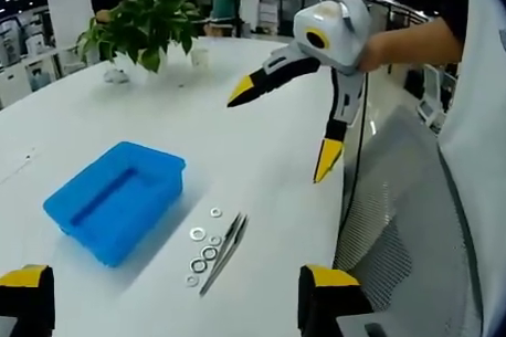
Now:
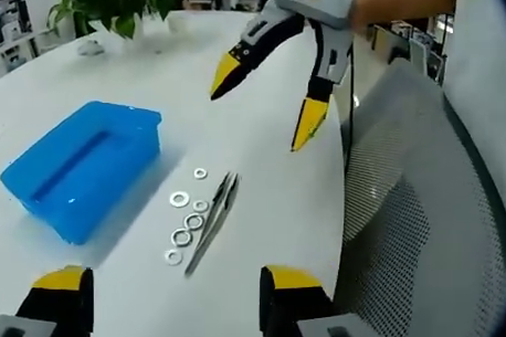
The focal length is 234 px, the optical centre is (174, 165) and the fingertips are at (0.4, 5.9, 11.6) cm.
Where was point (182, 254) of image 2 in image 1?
[198, 278]
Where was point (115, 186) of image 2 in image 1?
[145, 221]
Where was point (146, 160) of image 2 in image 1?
[170, 199]
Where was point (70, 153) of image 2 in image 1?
[103, 186]
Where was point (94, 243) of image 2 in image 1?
[126, 266]
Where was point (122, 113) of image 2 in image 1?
[150, 155]
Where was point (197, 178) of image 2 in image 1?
[213, 216]
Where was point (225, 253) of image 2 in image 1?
[235, 279]
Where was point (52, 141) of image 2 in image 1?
[89, 176]
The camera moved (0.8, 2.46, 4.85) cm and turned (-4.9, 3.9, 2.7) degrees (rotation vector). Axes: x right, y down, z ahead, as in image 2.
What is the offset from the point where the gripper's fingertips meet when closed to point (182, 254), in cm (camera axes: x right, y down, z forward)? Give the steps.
Match in image 1: (198, 278)
Lens distortion: too large to triangulate
Depth ≈ 19.2 cm
Right of the camera ≈ 0.7 cm
Down from the camera ≈ 7.8 cm
Offset = (right, down, depth) - fingertips = (0.7, 7.8, 19.2) - (0.4, 5.9, 11.6) = (0.3, 1.9, 7.6) cm
Would closing now pinch that exact spot? no
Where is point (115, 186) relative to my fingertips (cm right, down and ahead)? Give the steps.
Match in image 1: (145, 221)
Lens distortion: too large to triangulate
Depth ≈ 22.7 cm
Right of the camera ≈ -5.9 cm
Down from the camera ≈ 2.1 cm
Offset = (right, down, depth) - fingertips = (-5.9, 2.1, 22.7) - (0.4, 5.9, 11.6) = (-6.3, -3.8, 11.1) cm
Would closing now pinch that exact spot? no
